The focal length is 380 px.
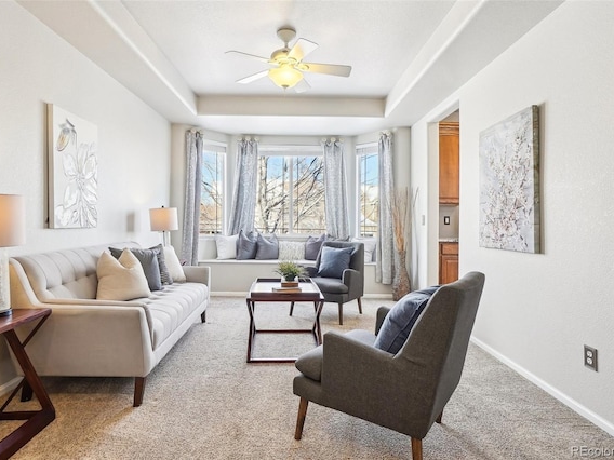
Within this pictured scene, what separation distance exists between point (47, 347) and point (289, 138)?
4835 millimetres

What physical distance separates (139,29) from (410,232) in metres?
4.14

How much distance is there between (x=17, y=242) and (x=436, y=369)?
2228 mm

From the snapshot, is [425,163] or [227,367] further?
[425,163]

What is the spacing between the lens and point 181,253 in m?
5.59

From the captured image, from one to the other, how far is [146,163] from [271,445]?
12.5ft

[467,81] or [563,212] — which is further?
[467,81]

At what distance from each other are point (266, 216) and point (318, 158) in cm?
134

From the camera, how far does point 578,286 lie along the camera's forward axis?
2.31 meters

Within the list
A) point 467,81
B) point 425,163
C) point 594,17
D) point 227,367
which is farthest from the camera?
point 425,163

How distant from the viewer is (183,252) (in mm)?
5552

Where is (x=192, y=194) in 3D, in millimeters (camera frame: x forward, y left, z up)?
(5588, 1714, 527)

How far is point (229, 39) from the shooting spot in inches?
134

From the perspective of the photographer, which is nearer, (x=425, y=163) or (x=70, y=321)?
(x=70, y=321)

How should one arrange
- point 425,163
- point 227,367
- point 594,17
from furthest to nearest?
1. point 425,163
2. point 227,367
3. point 594,17

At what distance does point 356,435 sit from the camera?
200 centimetres

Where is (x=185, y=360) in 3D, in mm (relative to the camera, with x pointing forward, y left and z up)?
(3038, 994, -1062)

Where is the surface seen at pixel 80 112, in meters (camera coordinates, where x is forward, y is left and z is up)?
(3.19, 1.96, 1.01)

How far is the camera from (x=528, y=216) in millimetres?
2748

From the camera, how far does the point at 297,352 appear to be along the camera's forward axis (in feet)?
10.8

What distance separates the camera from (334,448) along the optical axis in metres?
1.88

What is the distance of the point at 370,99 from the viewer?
16.9 feet

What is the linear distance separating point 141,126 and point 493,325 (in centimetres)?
430
